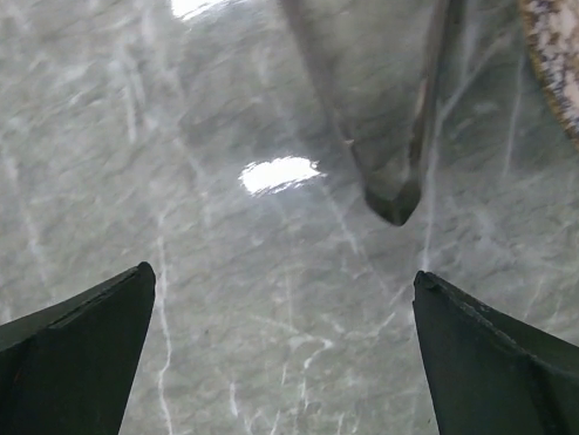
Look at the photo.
In the actual world, the surface at (436, 429) is how far from the surface at (267, 83)? A rough figure will do.
21 cm

In the actual world, the surface at (531, 388) is how far from the surface at (494, 167)? A rough figure will do.
13 cm

In the actual world, the surface at (94, 395) is how far from the surface at (88, 60)? A rough figure will do.
14 cm

Estimate how far from the lens the surface at (88, 60) is. A rough figure will do.
19 cm

How far from the camera would you say the surface at (494, 167) is? A rough figure will do.
19 cm

closer to camera: the surface at (531, 388) or the surface at (94, 395)?
the surface at (531, 388)

What depth does the camera see the surface at (144, 349) at? A rough figure will do.
26 cm

